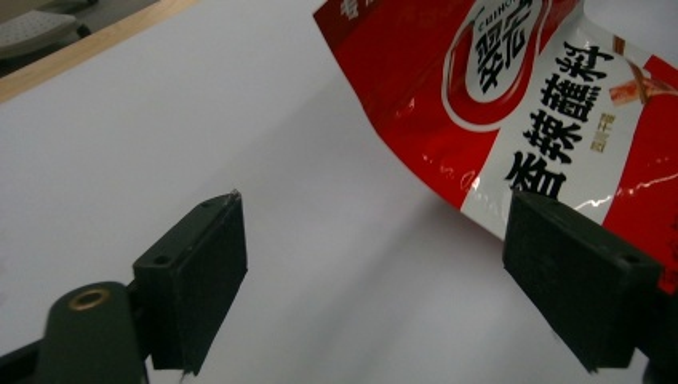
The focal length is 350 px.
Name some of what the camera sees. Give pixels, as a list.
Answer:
- packet (552, 104)

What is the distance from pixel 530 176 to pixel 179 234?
0.537 ft

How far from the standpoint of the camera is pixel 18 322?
0.580 ft

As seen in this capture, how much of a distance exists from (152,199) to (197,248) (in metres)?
0.168

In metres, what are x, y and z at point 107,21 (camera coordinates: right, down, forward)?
(-1.046, -0.770, 1.553)

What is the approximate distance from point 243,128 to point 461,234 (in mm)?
160

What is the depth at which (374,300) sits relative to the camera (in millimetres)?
168

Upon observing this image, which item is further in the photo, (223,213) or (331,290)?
(331,290)

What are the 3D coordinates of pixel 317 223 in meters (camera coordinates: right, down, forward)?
(-0.012, 0.017, 0.195)

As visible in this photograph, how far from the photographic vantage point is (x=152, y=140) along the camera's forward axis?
24.5 centimetres

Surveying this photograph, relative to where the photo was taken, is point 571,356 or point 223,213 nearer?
point 223,213

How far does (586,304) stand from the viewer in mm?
70

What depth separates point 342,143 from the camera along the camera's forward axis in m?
0.228

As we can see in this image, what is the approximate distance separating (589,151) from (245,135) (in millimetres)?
205

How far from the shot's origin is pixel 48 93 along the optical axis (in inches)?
11.28

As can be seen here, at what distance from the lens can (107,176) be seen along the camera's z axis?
22.9cm

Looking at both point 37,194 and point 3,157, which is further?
point 3,157

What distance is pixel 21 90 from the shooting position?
32.4cm
